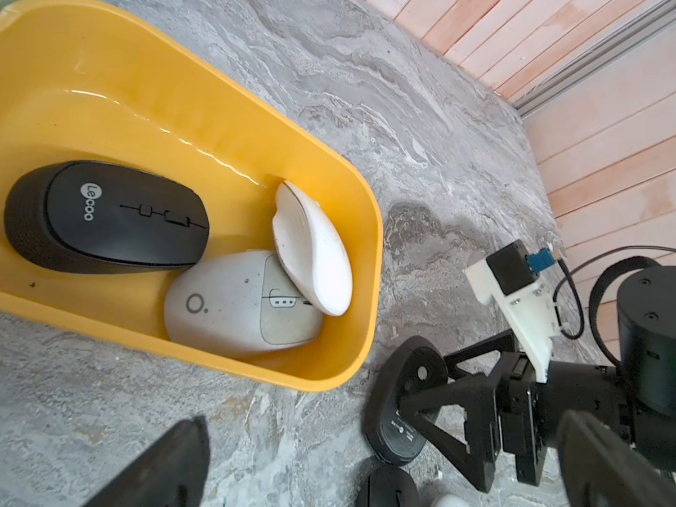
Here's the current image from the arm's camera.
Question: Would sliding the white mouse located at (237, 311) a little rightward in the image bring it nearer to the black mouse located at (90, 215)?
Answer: No

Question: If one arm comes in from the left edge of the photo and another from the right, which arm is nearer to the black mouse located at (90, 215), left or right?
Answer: Left

